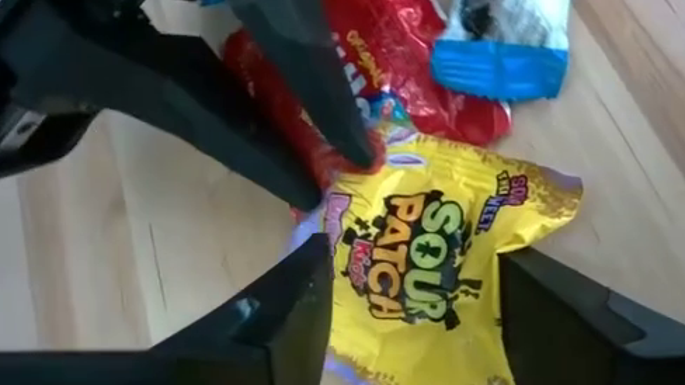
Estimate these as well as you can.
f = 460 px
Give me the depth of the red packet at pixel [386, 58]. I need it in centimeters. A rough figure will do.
13 cm
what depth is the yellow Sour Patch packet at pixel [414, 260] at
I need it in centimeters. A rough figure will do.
11 cm
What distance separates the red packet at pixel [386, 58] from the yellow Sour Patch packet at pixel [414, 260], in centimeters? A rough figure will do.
6 cm
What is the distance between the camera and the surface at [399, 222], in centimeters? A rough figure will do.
12 cm
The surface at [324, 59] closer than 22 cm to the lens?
yes
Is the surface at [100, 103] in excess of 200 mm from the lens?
no
